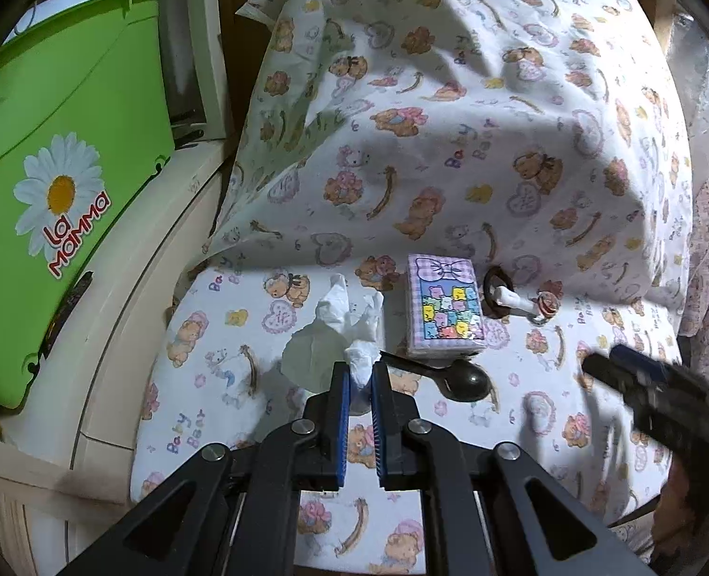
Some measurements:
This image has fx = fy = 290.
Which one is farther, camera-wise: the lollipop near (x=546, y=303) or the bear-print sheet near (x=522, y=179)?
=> My answer is the lollipop.
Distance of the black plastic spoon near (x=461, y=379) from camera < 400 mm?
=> yes
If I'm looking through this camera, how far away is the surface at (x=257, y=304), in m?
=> 0.214 m, roughly.
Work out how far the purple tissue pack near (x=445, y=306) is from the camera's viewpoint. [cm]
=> 18.5 cm or so.
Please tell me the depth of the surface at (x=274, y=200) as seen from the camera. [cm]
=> 17.8 cm, roughly.
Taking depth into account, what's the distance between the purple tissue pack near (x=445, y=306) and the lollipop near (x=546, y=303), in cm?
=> Looks like 10.5 cm.
